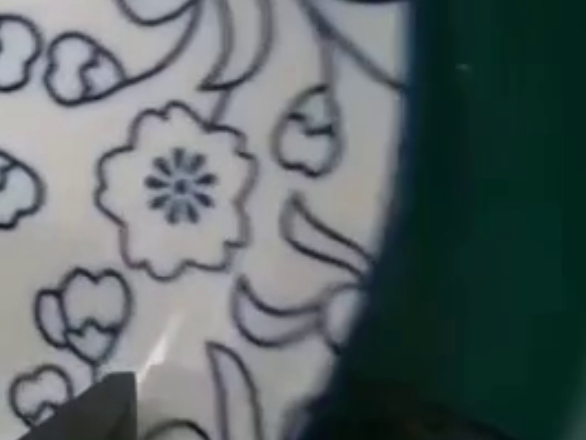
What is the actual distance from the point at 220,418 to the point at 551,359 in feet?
0.166

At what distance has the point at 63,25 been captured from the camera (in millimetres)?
111

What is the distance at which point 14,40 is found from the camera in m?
0.111

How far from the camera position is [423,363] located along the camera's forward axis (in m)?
0.111

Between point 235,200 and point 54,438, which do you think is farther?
point 235,200

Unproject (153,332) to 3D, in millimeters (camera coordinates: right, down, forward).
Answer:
(-23, 18, 114)

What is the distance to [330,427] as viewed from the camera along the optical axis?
112 mm

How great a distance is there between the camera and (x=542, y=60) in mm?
107

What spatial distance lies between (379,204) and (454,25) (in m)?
0.027

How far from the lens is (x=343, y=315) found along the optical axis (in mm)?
111

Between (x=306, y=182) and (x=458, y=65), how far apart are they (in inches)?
1.06

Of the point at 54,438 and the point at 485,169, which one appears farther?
the point at 485,169

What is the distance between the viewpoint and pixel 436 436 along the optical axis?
83 mm

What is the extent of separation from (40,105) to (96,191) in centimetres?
1.6

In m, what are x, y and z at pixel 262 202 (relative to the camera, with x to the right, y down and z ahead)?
(-0.005, -0.003, 0.111)

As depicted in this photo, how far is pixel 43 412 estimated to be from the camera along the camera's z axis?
0.379ft

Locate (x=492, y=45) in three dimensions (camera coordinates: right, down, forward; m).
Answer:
(0.027, -0.024, 0.107)

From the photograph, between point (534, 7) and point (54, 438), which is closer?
point (54, 438)

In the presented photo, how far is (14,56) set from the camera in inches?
4.38

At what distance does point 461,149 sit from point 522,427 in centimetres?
4.2

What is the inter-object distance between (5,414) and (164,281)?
0.121ft
